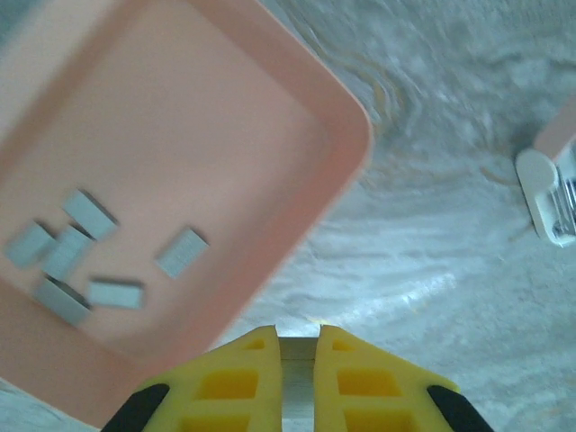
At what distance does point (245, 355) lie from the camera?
0.245 feet

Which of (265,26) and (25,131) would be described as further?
(25,131)

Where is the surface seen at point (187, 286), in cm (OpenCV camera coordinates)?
(-5.7, 3.8, 19.0)

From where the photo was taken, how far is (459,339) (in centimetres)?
22.0

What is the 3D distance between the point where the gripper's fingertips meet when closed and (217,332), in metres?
0.074

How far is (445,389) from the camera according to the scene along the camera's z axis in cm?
6.1

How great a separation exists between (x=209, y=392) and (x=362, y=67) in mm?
174

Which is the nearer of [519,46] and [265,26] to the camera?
[265,26]

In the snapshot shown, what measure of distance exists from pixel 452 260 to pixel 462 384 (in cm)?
8.4

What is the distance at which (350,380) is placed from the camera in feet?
0.225

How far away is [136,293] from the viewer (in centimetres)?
18.2

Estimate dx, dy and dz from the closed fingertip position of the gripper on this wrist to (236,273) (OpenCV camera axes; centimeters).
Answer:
(-3.1, -0.5, 9.7)

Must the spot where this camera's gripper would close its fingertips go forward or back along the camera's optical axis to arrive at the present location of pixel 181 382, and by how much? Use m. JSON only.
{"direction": "back", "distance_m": 0.028}

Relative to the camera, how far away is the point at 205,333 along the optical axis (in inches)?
6.63

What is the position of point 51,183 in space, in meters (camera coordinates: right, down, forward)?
(-0.120, -0.017, 0.174)

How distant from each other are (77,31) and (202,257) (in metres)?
0.125

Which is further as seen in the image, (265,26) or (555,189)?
(555,189)

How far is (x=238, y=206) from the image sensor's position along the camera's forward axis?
18.8 cm

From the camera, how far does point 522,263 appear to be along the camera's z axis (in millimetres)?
219

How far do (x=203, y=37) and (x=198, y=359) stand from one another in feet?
0.522

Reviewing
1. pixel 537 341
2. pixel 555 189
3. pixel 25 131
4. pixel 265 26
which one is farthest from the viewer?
pixel 537 341

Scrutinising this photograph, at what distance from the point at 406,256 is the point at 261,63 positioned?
13.4 centimetres

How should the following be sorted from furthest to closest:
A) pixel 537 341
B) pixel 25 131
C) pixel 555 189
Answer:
1. pixel 537 341
2. pixel 555 189
3. pixel 25 131

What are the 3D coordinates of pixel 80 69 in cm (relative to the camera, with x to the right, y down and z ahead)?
(-10.3, -7.1, 16.9)

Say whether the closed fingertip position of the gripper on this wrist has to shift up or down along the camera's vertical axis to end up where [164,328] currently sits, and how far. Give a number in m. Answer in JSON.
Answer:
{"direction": "down", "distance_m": 0.025}

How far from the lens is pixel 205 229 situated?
7.39 inches

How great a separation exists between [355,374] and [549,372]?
0.787 ft
